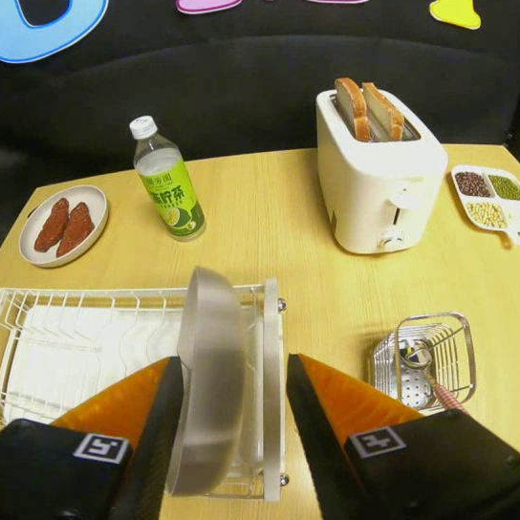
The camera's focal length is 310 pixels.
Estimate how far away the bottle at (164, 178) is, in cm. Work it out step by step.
Physical size ≈ 5.8 cm
Endpoints: (144, 188), (186, 168)
Size in the image = √((186 - 144)² + (188 - 168)²) = 47 px
Distance = focal length × physical size / size in the image = 310 × 5.8 / 47 = 38.3 cm
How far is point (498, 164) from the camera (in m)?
0.468
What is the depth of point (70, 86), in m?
0.465
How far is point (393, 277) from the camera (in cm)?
36.2
